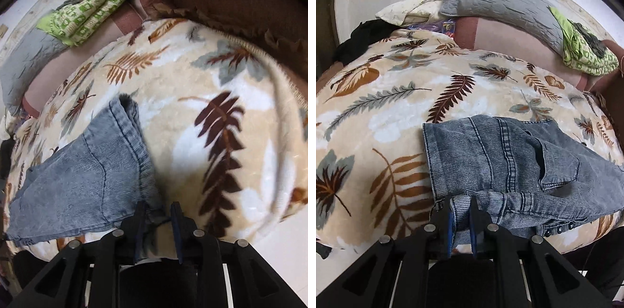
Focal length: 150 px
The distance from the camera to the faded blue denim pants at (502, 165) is 17.2 cm.
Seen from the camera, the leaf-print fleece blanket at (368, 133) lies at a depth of 20.1 cm.
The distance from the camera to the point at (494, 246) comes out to 6.6 cm.
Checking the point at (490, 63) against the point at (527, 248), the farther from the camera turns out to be the point at (490, 63).
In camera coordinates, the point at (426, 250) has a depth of 5.7 cm.
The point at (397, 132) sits 21.3 cm from the camera.
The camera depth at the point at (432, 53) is 40.0 cm.
